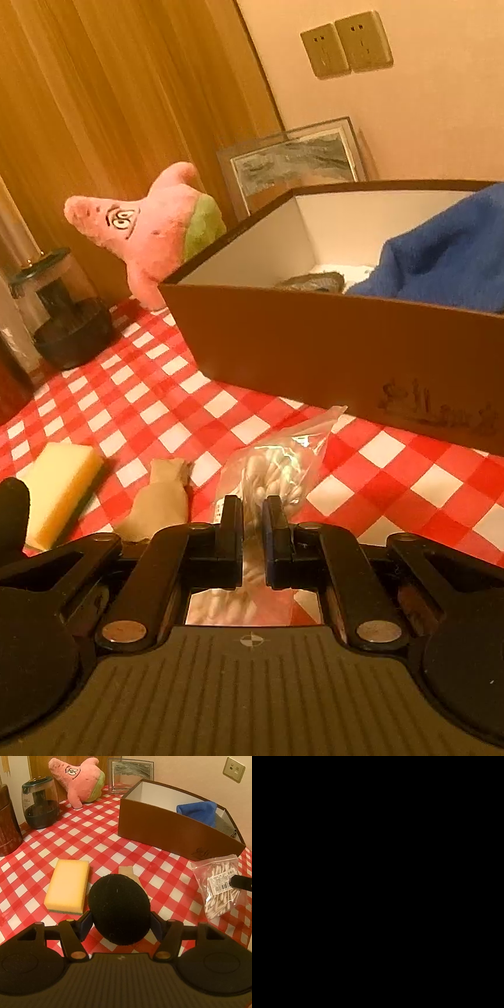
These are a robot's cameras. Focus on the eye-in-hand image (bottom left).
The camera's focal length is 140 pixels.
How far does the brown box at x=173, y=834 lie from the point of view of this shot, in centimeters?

32.3

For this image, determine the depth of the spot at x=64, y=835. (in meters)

0.374

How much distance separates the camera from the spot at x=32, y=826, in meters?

0.369

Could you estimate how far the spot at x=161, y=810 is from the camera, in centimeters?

28.7

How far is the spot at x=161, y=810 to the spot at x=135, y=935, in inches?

10.6

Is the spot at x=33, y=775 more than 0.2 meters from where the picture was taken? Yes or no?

Yes.

